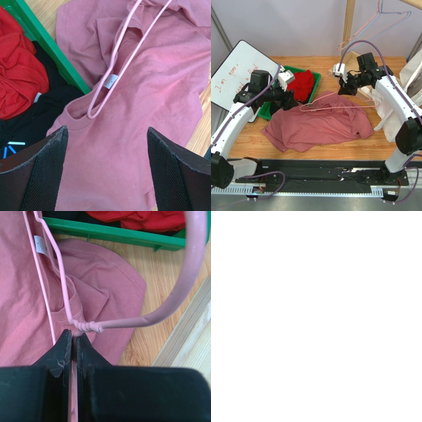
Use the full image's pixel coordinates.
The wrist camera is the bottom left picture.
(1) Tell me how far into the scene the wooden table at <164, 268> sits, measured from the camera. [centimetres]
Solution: Roughly 37.4 cm.
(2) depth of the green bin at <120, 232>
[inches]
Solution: Depth: 11.5 in.
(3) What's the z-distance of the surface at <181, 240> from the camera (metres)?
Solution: It's roughly 0.313 m from the lens.
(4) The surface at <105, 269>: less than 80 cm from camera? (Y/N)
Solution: Y
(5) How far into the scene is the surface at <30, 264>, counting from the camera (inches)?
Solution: The surface at <30, 264> sits about 11.0 in away.
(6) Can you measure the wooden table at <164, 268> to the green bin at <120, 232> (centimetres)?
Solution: 12.5 cm
